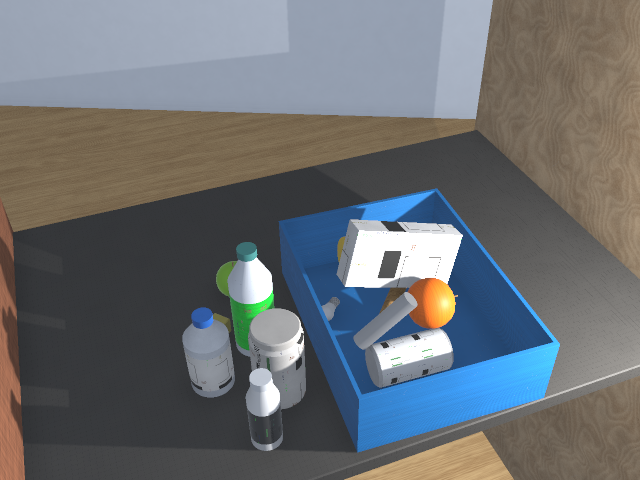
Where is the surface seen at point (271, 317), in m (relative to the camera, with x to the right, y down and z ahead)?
(-0.069, 0.110, 0.986)

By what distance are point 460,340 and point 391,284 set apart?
15.6 cm

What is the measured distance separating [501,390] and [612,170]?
0.498 m

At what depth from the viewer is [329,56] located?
3.297 m

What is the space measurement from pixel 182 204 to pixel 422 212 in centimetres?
50.3

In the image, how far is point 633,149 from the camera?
1182 mm

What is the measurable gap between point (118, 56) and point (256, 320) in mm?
2766

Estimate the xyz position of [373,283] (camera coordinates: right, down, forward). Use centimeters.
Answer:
(8.4, 6.8, 108.1)

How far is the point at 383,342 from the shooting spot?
1.052 m

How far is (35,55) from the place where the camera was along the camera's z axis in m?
3.429

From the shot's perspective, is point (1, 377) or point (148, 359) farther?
point (148, 359)

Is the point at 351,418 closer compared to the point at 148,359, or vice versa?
the point at 351,418

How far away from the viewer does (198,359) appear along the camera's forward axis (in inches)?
39.45

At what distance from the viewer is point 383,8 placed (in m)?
3.128

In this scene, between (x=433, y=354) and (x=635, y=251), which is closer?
(x=433, y=354)

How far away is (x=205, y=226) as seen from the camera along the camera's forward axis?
4.537 feet

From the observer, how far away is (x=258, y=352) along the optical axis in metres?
0.961

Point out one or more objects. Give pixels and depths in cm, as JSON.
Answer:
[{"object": "can", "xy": [409, 357], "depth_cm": 103.1}, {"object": "hammer", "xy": [386, 317], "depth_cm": 101.4}]
